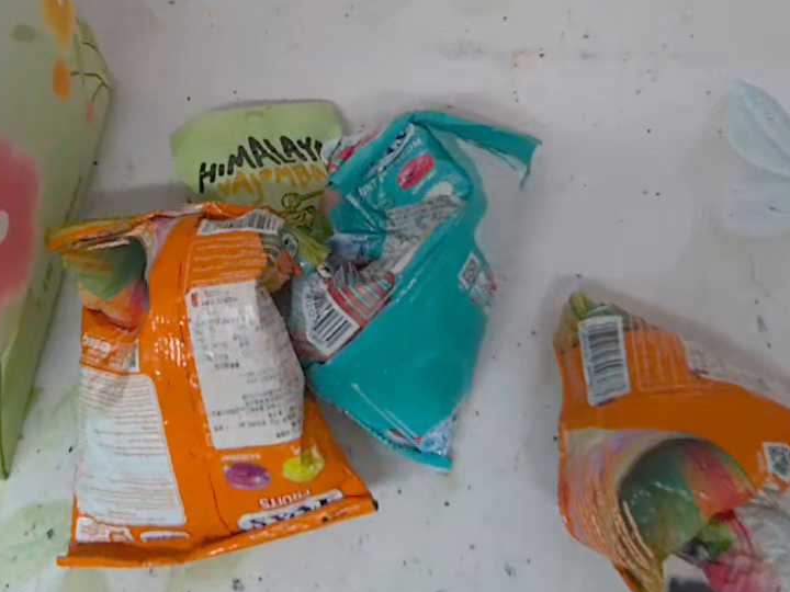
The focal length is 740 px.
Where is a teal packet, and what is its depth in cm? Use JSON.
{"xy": [390, 314], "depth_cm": 28.7}
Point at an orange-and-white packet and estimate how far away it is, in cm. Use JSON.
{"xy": [214, 469], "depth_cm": 28.6}
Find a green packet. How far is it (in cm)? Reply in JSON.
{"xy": [250, 154], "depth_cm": 36.4}
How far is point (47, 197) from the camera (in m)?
0.32
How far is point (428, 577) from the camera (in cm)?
30.6
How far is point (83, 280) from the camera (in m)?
0.32
